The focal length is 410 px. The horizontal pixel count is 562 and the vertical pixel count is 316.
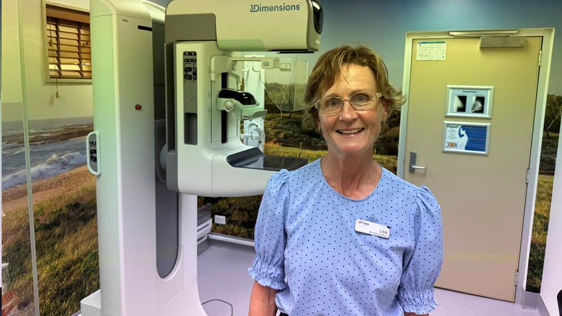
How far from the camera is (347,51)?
108 centimetres

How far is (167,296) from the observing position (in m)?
2.25

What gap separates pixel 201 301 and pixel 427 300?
2287 mm

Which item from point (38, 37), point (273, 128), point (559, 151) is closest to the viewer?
point (38, 37)

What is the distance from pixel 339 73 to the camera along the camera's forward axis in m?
1.06

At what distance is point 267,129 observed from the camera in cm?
381

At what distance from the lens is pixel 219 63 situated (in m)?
1.85

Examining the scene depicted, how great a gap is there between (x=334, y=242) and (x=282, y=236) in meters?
0.15

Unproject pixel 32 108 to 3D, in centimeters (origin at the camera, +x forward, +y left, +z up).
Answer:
(217, 132, 26)

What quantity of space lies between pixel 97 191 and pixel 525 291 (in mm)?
3109

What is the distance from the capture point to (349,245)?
1051mm

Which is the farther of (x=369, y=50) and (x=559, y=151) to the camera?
(x=559, y=151)

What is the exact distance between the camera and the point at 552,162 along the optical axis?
2.95m

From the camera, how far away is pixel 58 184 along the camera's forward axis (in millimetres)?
2342

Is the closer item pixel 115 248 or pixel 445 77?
pixel 115 248

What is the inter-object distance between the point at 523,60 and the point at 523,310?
1.87 m

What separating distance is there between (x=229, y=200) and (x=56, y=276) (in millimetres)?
1840

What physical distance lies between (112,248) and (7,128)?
73 centimetres

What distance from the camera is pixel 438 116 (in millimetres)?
3215

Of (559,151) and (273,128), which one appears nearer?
(559,151)

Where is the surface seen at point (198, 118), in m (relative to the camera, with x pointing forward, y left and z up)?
(1.85, 0.38, 0.18)

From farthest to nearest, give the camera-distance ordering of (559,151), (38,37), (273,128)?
1. (273,128)
2. (559,151)
3. (38,37)

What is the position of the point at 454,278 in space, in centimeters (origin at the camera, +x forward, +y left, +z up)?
(333, -142, -99)
